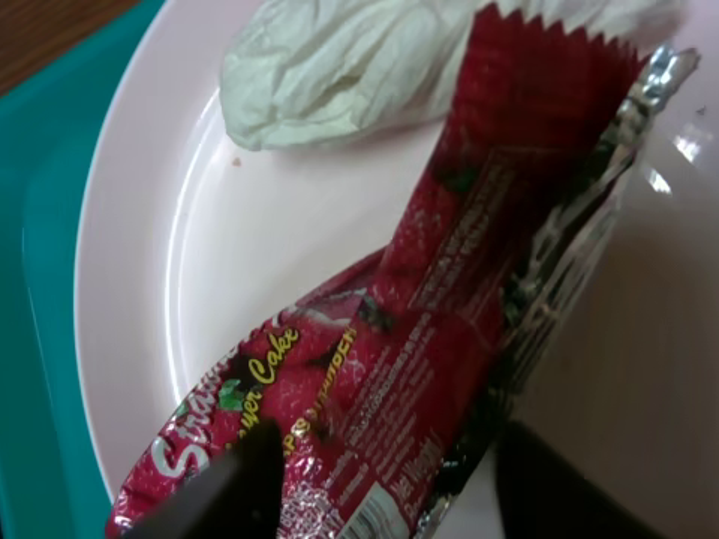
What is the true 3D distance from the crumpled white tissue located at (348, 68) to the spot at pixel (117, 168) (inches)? about 2.7in
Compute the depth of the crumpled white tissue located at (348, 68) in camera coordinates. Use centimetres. about 9.7cm
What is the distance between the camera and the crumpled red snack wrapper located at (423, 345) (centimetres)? about 7.5cm
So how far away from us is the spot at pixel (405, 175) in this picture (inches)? about 4.1in
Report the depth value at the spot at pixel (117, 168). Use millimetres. about 127mm
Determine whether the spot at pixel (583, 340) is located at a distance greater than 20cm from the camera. no
